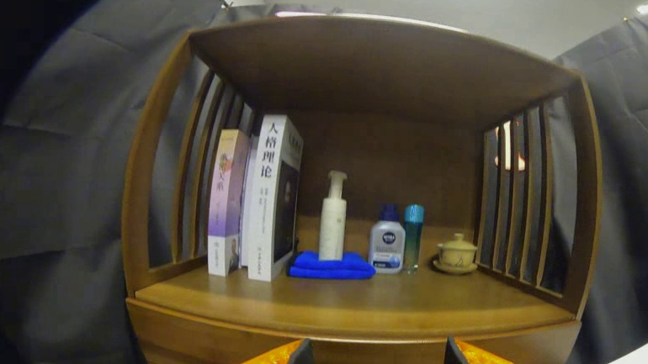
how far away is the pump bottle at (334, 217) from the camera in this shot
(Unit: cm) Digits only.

48.0

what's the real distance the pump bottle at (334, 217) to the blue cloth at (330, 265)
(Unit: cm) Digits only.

10.6

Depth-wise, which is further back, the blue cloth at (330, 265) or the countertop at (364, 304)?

blue cloth

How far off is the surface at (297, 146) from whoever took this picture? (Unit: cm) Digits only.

51.6

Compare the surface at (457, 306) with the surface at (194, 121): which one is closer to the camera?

surface at (457, 306)

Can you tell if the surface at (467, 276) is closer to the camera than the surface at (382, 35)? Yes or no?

No.

